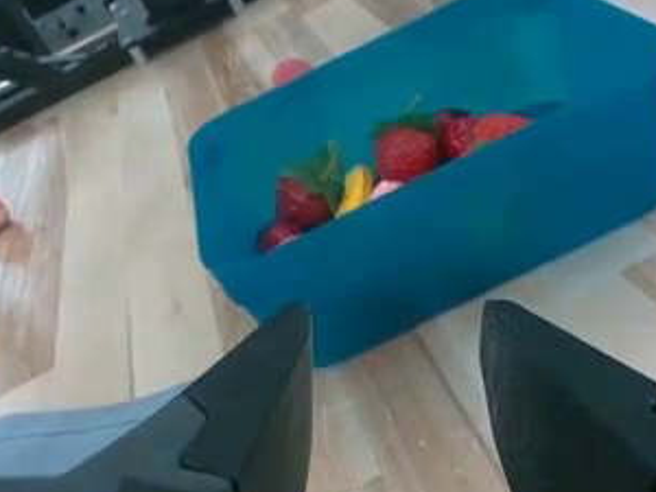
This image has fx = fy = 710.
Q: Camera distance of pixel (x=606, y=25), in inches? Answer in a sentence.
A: Pixel (x=606, y=25) is at a depth of 11.3 in.
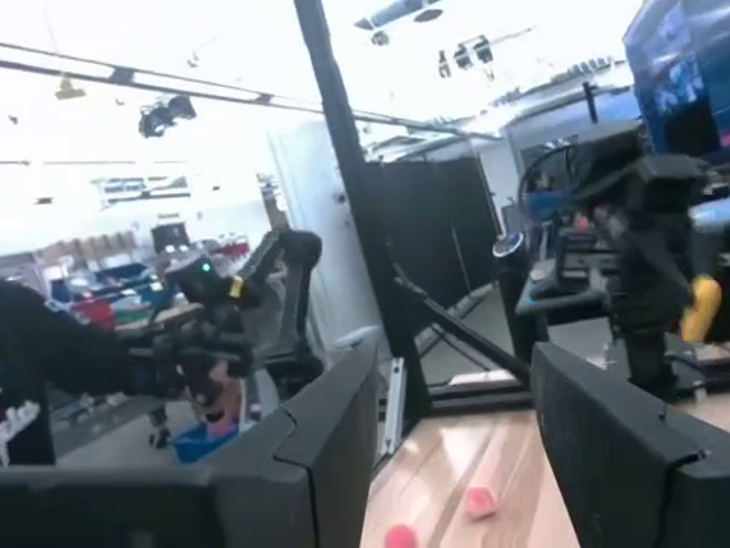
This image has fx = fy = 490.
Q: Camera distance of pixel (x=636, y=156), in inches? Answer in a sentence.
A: Pixel (x=636, y=156) is at a depth of 18.1 in.
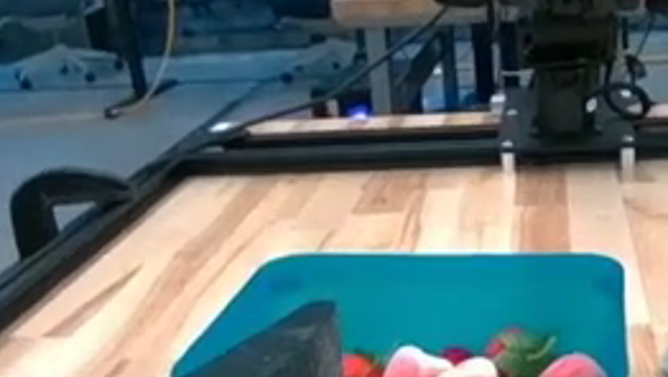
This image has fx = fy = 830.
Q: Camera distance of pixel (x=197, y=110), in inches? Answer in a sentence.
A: Pixel (x=197, y=110) is at a depth of 170.4 in.
